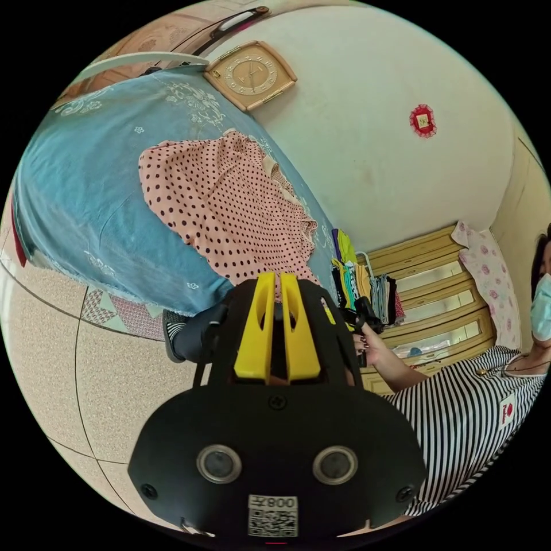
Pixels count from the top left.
**Question:** Find the distance between the spot at (340, 207) and the camera. Measure in cm.
**Answer:** 182.7

**Question:** Compare the depth of the spot at (247, 262) and the spot at (404, 170). Which is farther?
**Answer:** spot at (404, 170)

**Question:** How far is the spot at (406, 325) beyond the spot at (303, 140) as seen from the camera, in cm?
**Answer:** 88.4

**Question:** Quick one: depth of the spot at (199, 279), in cm?
**Answer:** 39.2

**Question:** please estimate depth for the spot at (274, 154)
Measure in cm.
**Answer:** 99.1

